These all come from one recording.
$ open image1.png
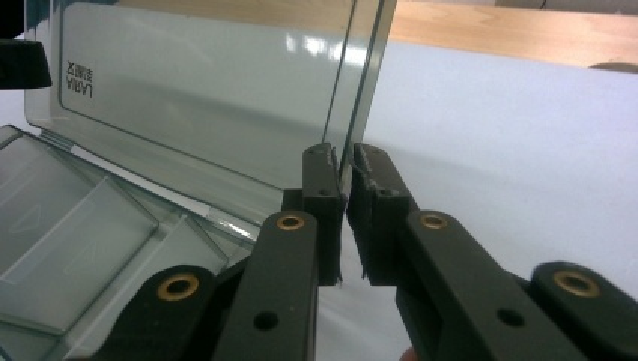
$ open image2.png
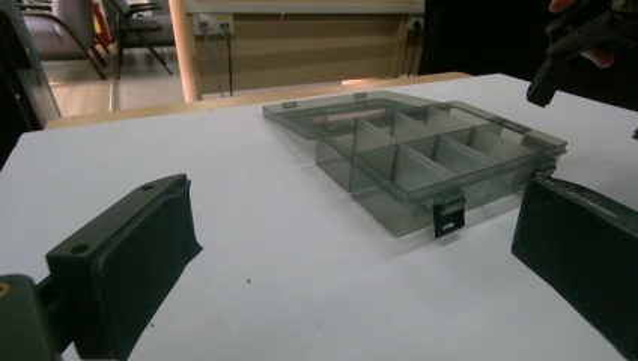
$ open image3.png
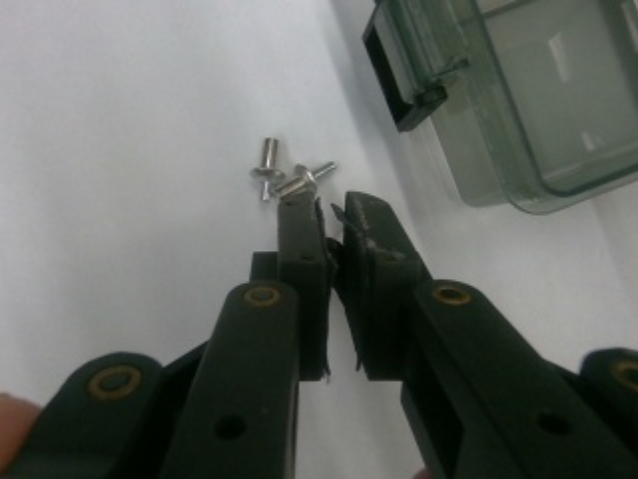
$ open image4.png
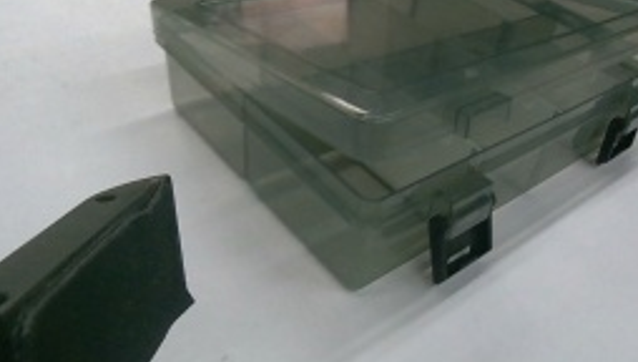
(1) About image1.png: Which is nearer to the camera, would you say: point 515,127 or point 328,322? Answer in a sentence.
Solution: The nearer one is point 328,322.
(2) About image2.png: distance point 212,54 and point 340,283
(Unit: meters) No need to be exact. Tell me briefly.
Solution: roughly 1.55 m
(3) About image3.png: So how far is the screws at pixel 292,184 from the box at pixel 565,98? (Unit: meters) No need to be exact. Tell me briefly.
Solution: About 0.08 m apart.
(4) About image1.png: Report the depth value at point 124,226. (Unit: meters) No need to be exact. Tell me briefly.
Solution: 0.15 m.
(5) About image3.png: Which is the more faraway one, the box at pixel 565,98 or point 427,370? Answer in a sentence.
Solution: The farther one is the box at pixel 565,98.
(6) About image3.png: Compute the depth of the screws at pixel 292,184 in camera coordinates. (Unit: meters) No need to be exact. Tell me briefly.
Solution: Roughly 0.11 m.
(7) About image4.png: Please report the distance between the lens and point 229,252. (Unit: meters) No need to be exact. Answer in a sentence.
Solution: That's 0.19 m.
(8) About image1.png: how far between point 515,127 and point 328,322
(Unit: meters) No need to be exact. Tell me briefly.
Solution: Roughly 0.14 m.
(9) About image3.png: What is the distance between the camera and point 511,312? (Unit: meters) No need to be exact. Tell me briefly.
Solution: 0.12 m.
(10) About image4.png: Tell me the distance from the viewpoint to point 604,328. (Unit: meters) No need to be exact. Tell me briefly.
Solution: Estimated at 0.18 m.
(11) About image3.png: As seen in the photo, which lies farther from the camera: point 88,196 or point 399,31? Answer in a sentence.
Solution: The farther one is point 88,196.
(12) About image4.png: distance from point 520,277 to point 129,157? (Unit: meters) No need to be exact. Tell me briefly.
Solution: About 0.16 m, straight-line.
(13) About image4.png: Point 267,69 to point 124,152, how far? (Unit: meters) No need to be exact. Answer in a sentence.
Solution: It's about 0.08 m.
